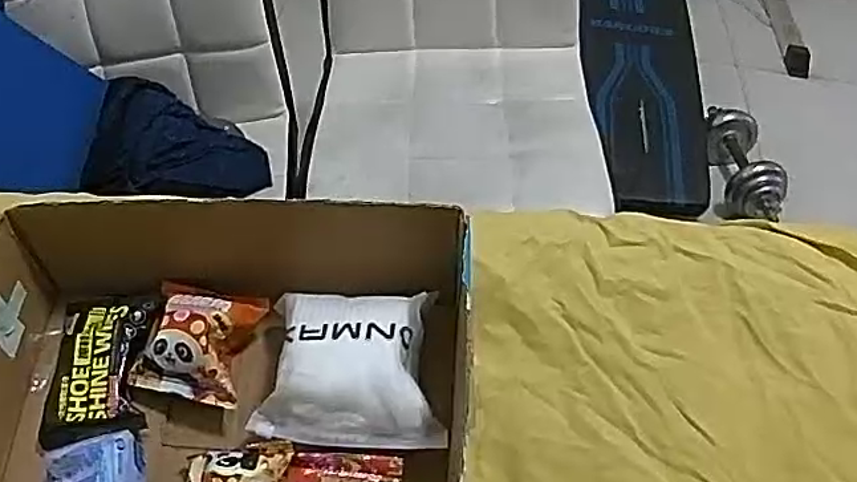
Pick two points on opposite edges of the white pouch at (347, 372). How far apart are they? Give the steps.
True size: about 10.3 cm
Edge pixels: (347, 296), (347, 448)
Size in the image = 448 - 296 = 152 px
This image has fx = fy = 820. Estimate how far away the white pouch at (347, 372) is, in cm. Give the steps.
Depth = focal length * true size / size in the image = 820 * 10.3 / 152 = 55.6 cm
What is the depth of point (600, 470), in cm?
54.2
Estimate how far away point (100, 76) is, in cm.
117.7
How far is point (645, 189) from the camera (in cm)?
149.7
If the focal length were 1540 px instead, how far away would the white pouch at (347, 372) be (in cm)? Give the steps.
Depth = focal length * true size / size in the image = 1540 * 10.3 / 152 = 104.4 cm
